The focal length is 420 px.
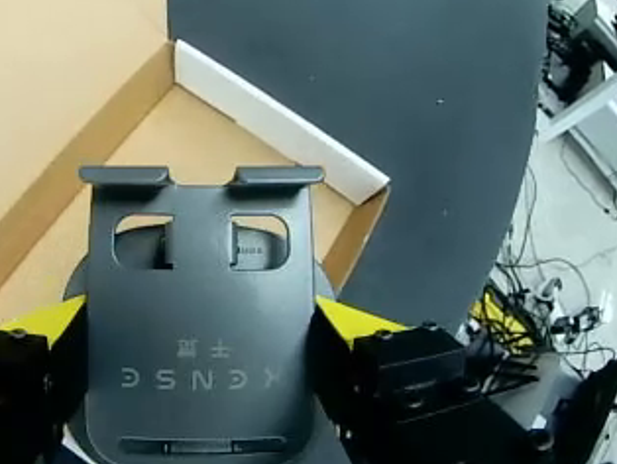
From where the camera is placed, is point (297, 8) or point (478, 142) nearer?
point (297, 8)

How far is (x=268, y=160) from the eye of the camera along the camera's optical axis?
24.0cm

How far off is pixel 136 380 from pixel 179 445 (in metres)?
0.02

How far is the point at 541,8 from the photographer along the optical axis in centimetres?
40.0

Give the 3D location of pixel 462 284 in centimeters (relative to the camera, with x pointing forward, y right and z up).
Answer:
(27.0, 10.6, -3.8)

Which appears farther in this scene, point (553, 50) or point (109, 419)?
point (553, 50)

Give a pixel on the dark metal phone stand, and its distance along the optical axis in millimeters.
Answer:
[195,427], 88 millimeters

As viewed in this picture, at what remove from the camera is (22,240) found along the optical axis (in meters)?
0.17

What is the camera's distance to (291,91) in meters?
0.26

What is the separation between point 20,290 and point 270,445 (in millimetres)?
165

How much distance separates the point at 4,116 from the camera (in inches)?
5.72

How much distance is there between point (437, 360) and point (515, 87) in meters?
0.35

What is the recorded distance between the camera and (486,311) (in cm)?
113.7

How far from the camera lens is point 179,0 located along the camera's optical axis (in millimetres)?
247

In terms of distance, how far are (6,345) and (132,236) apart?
0.130ft

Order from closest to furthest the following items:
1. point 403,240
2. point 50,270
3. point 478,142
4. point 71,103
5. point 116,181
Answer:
point 116,181 → point 71,103 → point 50,270 → point 403,240 → point 478,142

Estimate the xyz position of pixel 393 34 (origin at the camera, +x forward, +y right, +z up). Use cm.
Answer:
(29.8, 7.4, 15.0)

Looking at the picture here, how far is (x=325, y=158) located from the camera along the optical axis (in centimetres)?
21.9
